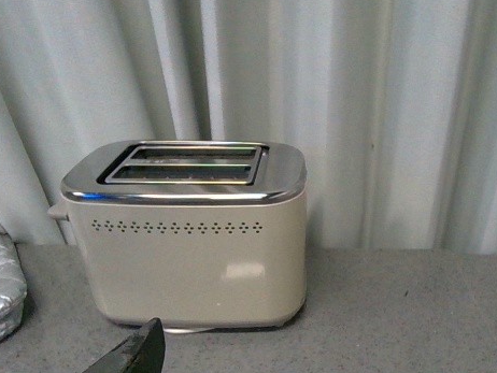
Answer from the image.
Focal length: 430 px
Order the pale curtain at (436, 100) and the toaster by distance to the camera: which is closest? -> Checking the pale curtain against the toaster, the one with less depth is the toaster.
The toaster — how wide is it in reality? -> Side to side, the width of the toaster is about 23.8 centimetres.
